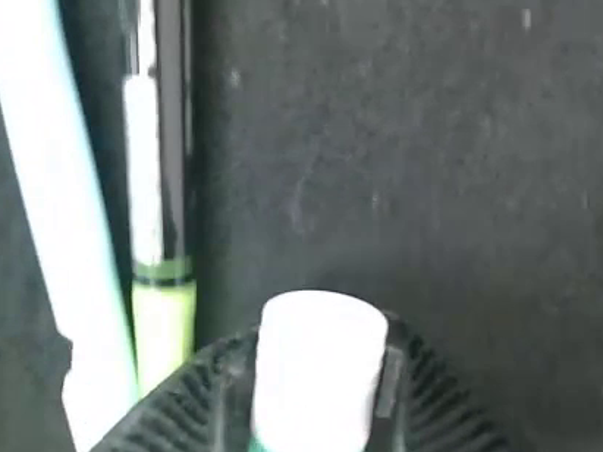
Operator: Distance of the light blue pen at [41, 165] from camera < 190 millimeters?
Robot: Yes
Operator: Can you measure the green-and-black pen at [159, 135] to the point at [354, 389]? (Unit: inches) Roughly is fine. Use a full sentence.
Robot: The estimated distance from the point at [354, 389] to the green-and-black pen at [159, 135] is 2 inches.
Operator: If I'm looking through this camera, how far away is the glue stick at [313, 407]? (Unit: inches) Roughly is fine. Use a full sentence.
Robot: Along the camera's viewing axis, the glue stick at [313, 407] is 4 inches out.
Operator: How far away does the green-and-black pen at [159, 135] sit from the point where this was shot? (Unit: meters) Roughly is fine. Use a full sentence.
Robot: The green-and-black pen at [159, 135] lies at roughly 0.11 meters from the camera.
